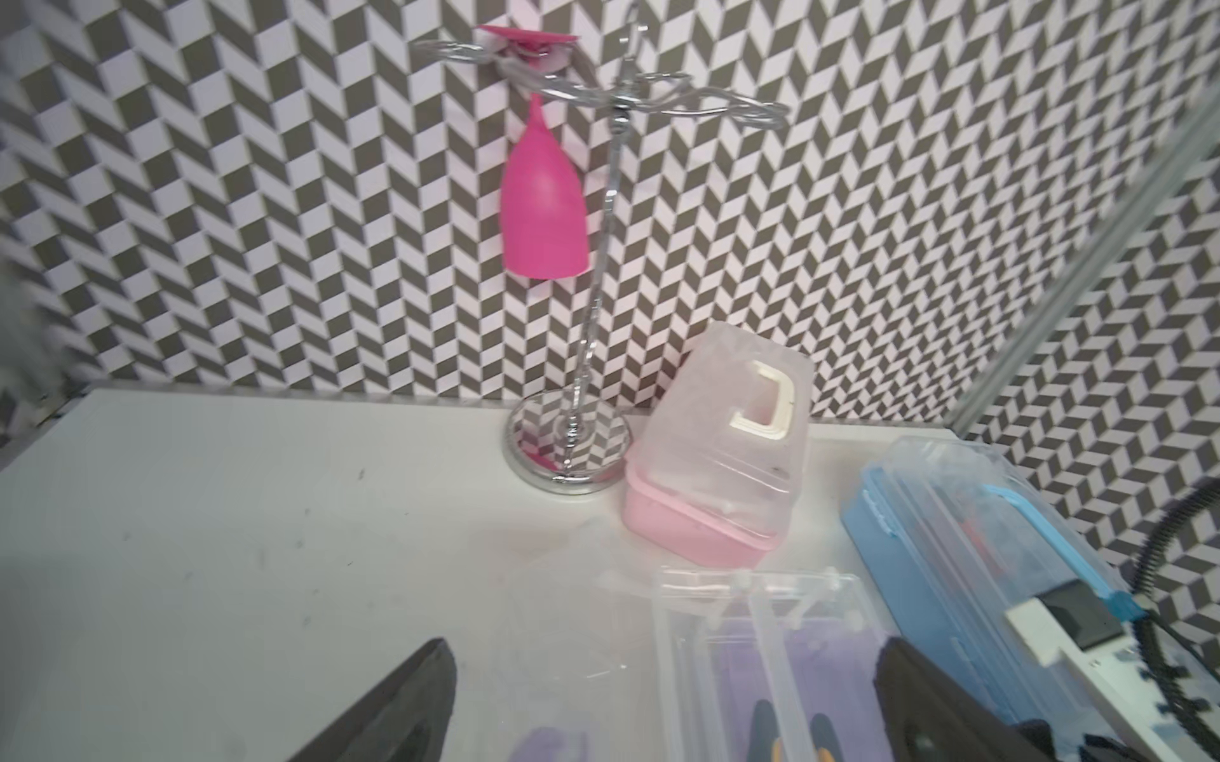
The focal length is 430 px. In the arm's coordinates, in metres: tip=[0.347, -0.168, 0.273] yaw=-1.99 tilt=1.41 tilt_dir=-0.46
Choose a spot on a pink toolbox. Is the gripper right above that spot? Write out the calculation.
Pink toolbox: pixel (718, 461)
Spot straight below the gripper: below the picture
Offset right in the picture ≈ 0.108 m
Offset up in the picture ≈ 0.215 m
Picture right, in the arm's axes = (cos(yaw), sin(yaw)) = (cos(-1.99), sin(-1.99)) = (-0.407, -0.913)
Picture up, in the arm's axes = (-sin(yaw), cos(yaw)) = (0.913, -0.407)
Move = offset right × picture right + offset up × picture up = 0.108 × (-0.407, -0.913) + 0.215 × (0.913, -0.407) = (0.152, -0.186) m
New position = tip + move = (0.347, -0.168) + (0.152, -0.186) = (0.499, -0.354) m
Length of the move = √(0.152² + (-0.186)²) = 0.240 m
Lined up (within 0.02 m)? 0.240 ≥ 0.02, so no
